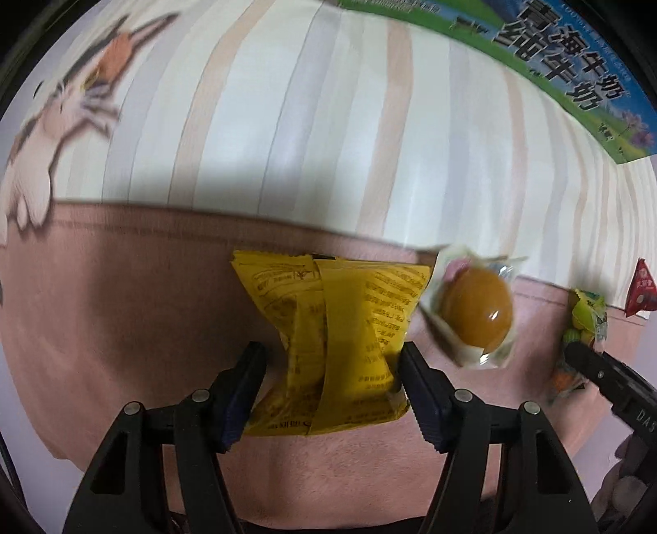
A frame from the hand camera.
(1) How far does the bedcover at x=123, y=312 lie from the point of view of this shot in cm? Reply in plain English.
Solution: Along the camera's viewing axis, the bedcover at x=123, y=312 is 10.2 cm out.
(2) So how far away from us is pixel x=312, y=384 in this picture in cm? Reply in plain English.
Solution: Pixel x=312, y=384 has a depth from the camera of 8.9 cm.
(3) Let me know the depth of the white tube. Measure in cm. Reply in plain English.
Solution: The camera can't see the white tube from here.
